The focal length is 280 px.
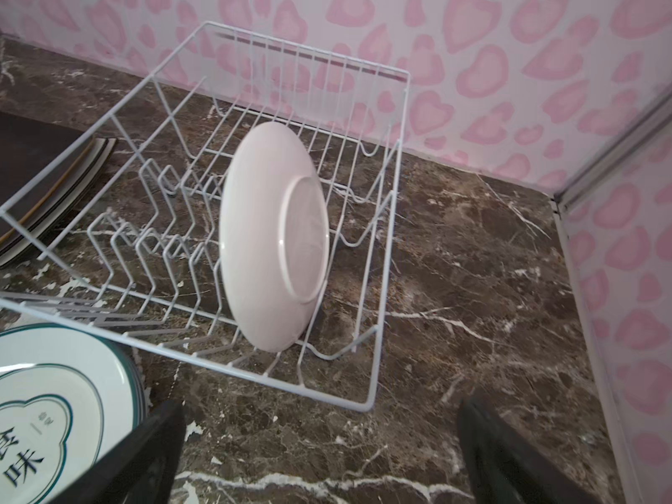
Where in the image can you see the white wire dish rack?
(385, 279)

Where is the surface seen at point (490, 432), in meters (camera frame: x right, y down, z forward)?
(0.040, 0.045, 0.076)

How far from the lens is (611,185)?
49.9 cm

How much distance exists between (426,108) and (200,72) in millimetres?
429

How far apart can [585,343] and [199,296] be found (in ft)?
1.610

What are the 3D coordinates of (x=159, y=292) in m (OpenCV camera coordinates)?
(-0.208, 0.045, 0.318)

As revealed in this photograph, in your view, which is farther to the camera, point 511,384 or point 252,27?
point 252,27

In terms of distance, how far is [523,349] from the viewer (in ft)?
1.192

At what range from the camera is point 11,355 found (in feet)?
0.801

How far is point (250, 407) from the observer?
277 mm

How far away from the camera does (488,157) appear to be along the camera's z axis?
0.547 m

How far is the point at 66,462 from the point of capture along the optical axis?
0.718 feet

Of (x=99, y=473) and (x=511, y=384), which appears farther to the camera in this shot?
(x=511, y=384)

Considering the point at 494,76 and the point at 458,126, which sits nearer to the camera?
the point at 494,76

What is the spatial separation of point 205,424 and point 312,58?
0.514m

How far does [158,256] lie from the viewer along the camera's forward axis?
34.1cm

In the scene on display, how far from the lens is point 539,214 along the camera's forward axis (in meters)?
0.498

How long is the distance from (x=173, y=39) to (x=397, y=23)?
395 millimetres
